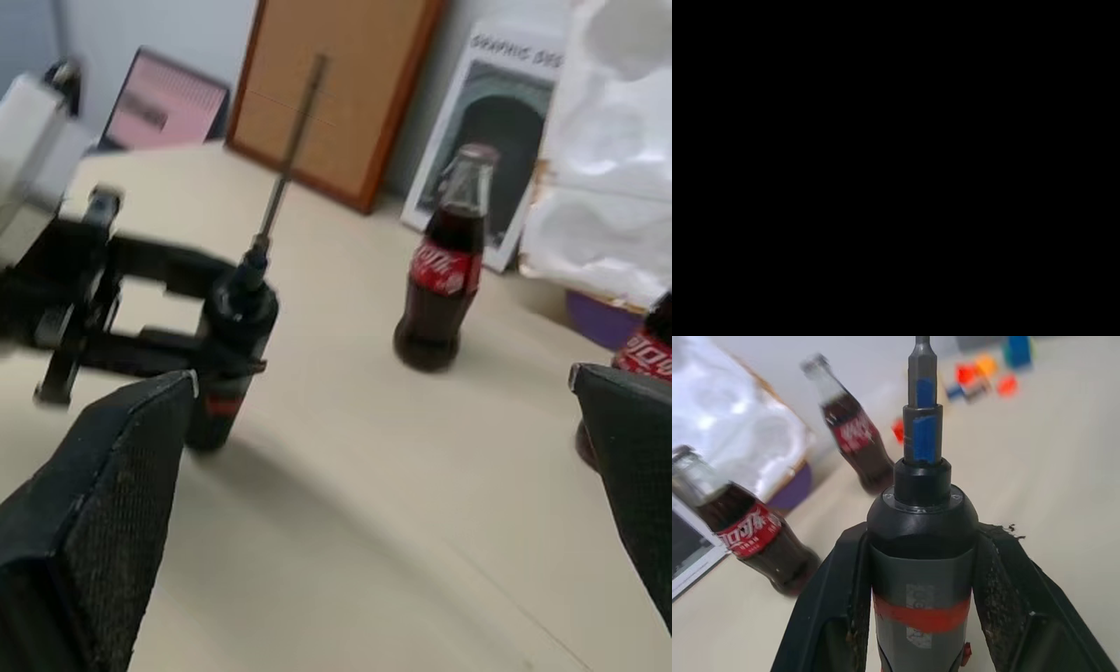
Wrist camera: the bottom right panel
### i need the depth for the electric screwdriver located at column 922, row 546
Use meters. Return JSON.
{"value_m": 0.074}

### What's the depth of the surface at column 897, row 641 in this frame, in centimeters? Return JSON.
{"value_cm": 9.2}

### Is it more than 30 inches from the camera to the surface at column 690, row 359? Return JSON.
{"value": false}

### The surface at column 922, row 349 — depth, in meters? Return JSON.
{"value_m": 0.068}

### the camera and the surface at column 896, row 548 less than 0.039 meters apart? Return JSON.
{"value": false}

